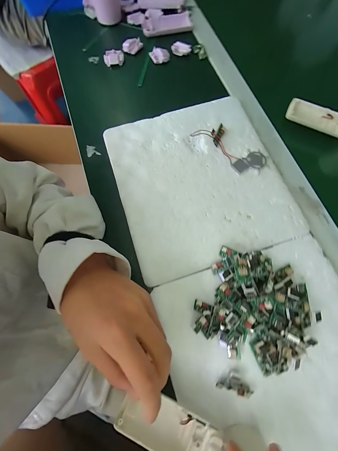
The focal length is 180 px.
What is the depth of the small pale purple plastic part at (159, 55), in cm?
37.9
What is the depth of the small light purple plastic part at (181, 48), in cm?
38.7
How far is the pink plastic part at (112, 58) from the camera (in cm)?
37.7
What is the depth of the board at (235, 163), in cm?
28.8
